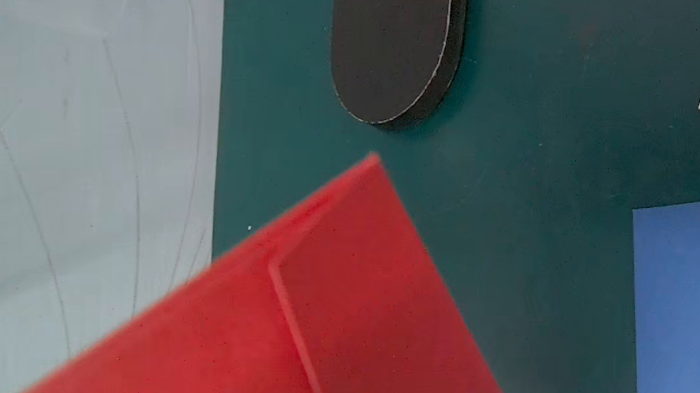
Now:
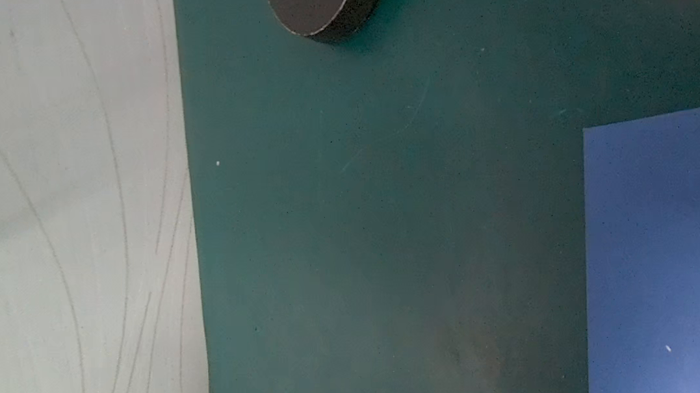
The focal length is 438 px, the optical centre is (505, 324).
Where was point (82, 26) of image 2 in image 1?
[132, 97]
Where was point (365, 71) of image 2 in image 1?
[421, 153]
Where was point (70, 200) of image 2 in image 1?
[89, 254]
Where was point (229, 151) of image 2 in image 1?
[260, 216]
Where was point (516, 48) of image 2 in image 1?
[570, 144]
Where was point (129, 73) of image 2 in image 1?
[167, 141]
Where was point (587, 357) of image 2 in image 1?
out of view
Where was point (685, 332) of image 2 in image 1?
out of view
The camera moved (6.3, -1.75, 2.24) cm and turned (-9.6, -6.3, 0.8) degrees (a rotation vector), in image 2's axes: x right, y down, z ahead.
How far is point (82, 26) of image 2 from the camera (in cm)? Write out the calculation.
Same point in image 1: (132, 97)
Lens distortion: small, but non-square pixels can throw off triangulation
Estimated depth ≈ 37.6 cm
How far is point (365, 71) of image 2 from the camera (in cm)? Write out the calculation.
Same point in image 1: (421, 153)
Lens distortion: small, but non-square pixels can throw off triangulation
Estimated depth ≈ 29.2 cm
